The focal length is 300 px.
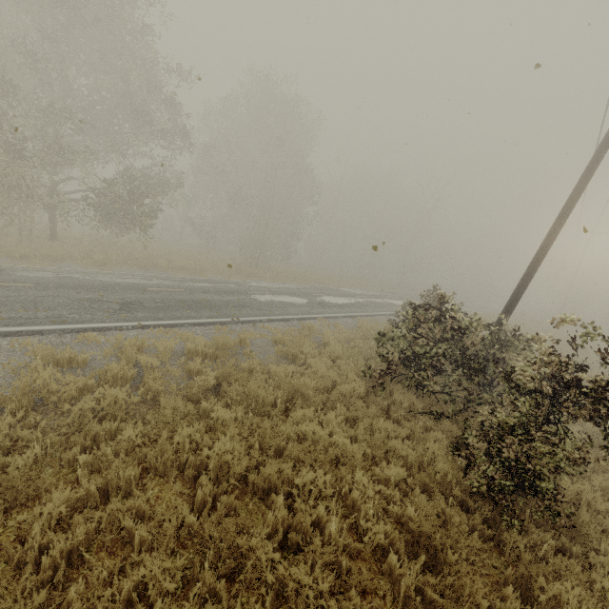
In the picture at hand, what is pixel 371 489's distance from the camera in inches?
185

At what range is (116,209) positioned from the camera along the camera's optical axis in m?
16.6

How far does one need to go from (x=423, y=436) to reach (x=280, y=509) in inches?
136

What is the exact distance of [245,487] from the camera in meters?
4.50

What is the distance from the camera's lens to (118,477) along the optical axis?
12.7 ft

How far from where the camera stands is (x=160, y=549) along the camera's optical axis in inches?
125

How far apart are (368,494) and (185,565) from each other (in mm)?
2496

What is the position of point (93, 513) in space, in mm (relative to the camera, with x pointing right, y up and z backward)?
(-2378, -2357, -3436)

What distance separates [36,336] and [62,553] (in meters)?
5.85

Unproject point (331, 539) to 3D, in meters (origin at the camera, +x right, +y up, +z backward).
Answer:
(0.32, -2.79, -3.62)

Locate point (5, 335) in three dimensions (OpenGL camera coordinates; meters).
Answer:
(-6.67, -0.69, -6.79)

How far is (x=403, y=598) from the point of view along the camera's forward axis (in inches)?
134

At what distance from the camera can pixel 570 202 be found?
8289 mm

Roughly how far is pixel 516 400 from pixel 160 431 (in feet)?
19.1

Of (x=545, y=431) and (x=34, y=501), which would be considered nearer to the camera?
(x=34, y=501)

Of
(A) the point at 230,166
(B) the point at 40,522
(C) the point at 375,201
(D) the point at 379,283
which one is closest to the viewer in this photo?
(B) the point at 40,522

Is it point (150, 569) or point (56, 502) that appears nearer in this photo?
point (150, 569)

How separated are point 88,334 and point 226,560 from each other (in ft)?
21.2

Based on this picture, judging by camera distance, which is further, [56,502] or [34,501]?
[34,501]

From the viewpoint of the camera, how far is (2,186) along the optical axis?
13.7m

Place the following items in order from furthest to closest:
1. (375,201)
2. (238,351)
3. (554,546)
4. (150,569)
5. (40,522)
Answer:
(375,201) > (238,351) > (554,546) > (40,522) > (150,569)

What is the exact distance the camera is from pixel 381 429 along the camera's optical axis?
637cm
